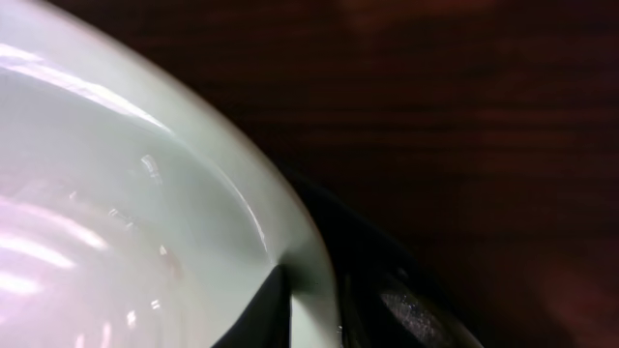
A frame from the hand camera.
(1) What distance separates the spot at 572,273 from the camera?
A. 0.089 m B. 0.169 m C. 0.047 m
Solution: A
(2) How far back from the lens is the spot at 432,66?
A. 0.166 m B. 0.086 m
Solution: B
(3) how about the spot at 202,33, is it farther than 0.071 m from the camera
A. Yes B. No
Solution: A
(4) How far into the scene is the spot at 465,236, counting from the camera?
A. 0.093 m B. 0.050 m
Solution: A
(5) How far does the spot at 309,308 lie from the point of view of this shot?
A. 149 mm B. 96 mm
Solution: B
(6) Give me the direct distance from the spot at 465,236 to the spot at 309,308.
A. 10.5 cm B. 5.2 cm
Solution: B
